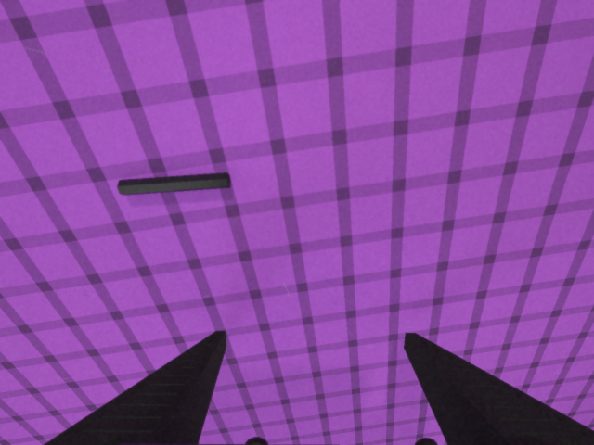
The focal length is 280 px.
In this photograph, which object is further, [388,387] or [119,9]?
[388,387]

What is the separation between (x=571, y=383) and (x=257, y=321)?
194 mm

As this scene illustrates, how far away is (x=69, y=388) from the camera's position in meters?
0.143

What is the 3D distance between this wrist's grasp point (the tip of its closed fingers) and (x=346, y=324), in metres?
0.018

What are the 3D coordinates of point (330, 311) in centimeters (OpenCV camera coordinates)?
(1.5, 4.0, 12.9)

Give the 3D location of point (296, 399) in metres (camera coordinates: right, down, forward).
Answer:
(0.000, 0.099, 0.159)

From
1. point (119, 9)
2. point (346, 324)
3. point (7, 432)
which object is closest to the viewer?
point (119, 9)

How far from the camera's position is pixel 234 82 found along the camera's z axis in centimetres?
8.3

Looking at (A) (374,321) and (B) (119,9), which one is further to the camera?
(A) (374,321)

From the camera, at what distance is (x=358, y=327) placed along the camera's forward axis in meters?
0.135

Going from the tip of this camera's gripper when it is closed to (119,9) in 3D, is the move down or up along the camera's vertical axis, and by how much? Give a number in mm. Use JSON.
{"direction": "up", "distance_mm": 107}

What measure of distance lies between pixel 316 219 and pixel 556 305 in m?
0.128

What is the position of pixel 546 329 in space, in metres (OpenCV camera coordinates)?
(0.127, 0.055, 0.145)

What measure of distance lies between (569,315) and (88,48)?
0.732 feet

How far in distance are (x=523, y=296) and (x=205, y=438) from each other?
0.193m

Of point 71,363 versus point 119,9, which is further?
point 71,363

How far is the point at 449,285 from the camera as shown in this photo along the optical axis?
12.6 cm

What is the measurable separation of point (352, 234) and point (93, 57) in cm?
9.8

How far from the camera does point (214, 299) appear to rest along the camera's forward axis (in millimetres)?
121

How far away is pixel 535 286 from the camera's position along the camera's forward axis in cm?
13.0

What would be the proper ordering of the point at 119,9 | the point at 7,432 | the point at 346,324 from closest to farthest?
the point at 119,9
the point at 346,324
the point at 7,432

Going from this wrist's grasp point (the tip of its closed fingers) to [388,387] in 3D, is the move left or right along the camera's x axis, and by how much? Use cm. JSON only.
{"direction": "right", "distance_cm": 4.3}

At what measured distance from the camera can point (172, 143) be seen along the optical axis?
0.090m

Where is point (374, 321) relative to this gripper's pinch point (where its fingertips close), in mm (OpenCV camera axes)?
(28, -5, 9)

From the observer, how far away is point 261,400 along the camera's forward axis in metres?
0.158

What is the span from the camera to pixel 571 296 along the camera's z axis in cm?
13.4

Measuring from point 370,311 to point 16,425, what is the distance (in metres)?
0.201
